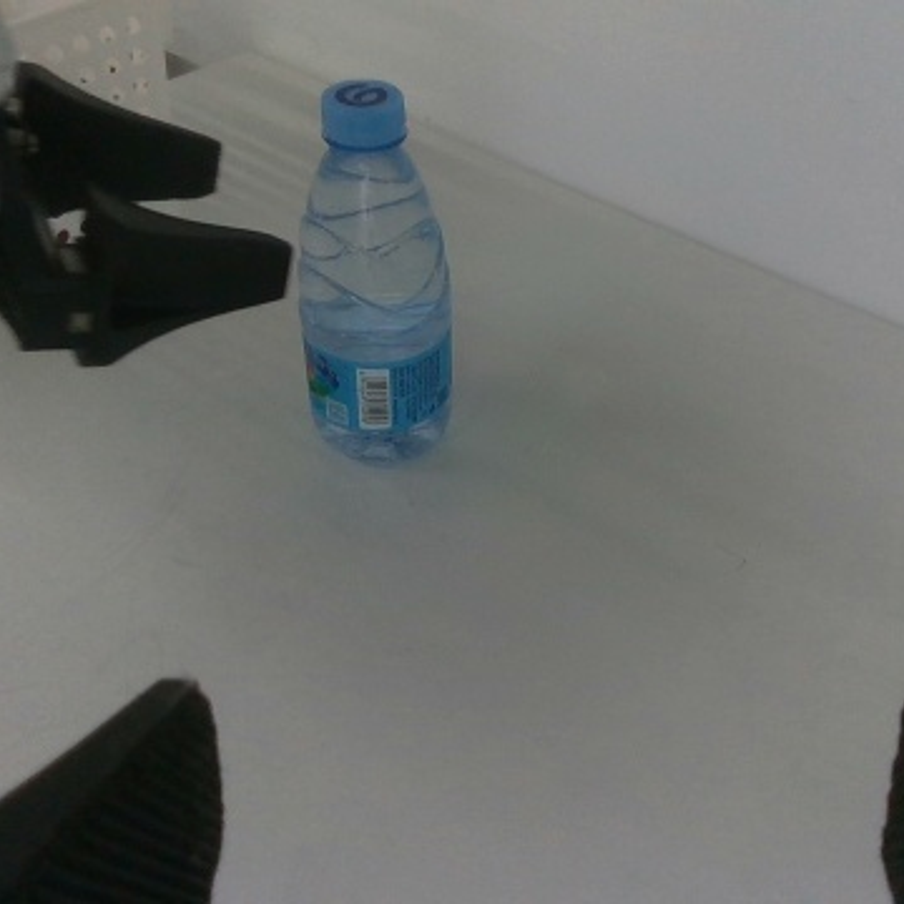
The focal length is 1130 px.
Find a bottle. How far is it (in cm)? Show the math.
Pixel: (370, 279)
Edges: (375, 81), (375, 460)
Size in the image = 460 - 81 = 379 px
Real size ≈ 16.6 cm
Distance from the camera = focal length × real size / size in the image = 1130 × 16.6 / 379 = 49.5 cm
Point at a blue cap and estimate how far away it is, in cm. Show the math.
Pixel: (365, 109)
Edges: (322, 115), (405, 115)
Size in the image = 405 - 322 = 83 px
Real size ≈ 3.1 cm
Distance from the camera = focal length × real size / size in the image = 1130 × 3.1 / 83 = 42.2 cm
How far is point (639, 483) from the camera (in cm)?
52.7
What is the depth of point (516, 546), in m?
0.494
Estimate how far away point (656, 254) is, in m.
0.672
